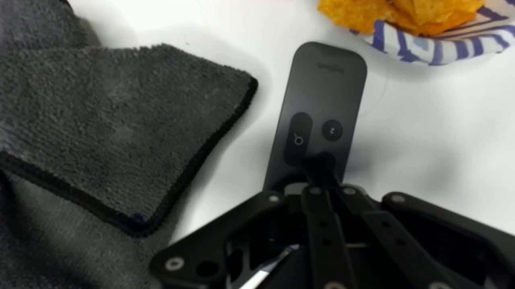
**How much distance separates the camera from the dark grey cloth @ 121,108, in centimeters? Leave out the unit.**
13.6

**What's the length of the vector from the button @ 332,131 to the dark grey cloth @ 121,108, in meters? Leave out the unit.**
0.118

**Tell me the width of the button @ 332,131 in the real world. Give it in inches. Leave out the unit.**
0.5

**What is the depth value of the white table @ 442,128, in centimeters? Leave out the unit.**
18.9

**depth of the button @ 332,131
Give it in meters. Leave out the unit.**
0.182

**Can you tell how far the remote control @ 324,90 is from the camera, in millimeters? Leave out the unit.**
181

